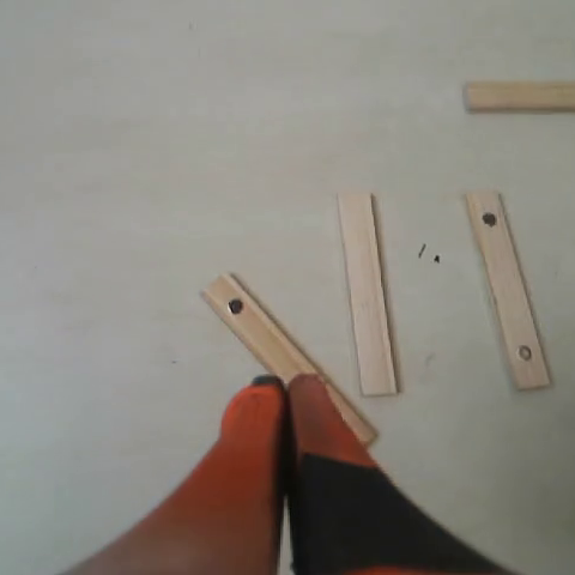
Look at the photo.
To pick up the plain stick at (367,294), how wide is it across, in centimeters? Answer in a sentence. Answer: The width across the plain stick at (367,294) works out to 1.9 centimetres.
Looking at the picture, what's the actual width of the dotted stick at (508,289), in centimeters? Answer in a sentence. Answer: In reality, the dotted stick at (508,289) is 2.0 centimetres wide.
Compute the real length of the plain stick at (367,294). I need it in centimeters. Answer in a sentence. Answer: The longest visible dimension of the plain stick at (367,294) is 11.0 centimetres.
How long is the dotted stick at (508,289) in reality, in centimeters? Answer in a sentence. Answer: Measured along its longest side, the dotted stick at (508,289) is about 11.0 centimetres.
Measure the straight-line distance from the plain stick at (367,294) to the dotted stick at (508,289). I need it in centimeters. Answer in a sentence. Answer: The direct distance between the plain stick at (367,294) and the dotted stick at (508,289) works out to 7.7 centimetres.
